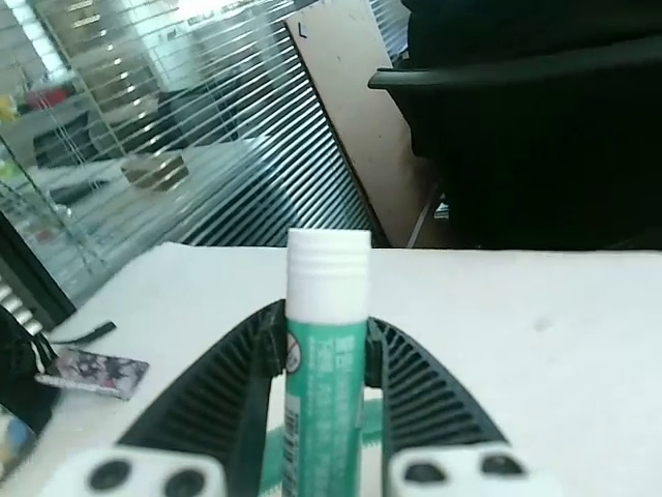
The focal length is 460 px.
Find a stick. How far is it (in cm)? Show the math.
Pixel: (326, 342)
Opposite edges: (286, 362), (364, 364)
Apparent size = √((364 − 286)² + (364 − 362)²) = 78 px
Physical size ≈ 2.1 cm
Depth = focal length × physical size ÷ apparent size = 460 × 2.1 ÷ 78 = 12.4 cm
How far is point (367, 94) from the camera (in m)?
1.251
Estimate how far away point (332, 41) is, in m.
1.083
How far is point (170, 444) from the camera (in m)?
0.082
